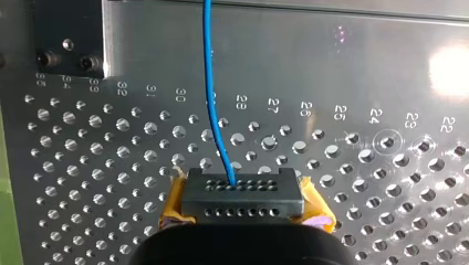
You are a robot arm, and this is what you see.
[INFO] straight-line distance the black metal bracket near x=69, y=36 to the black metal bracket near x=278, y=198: 17.9 cm
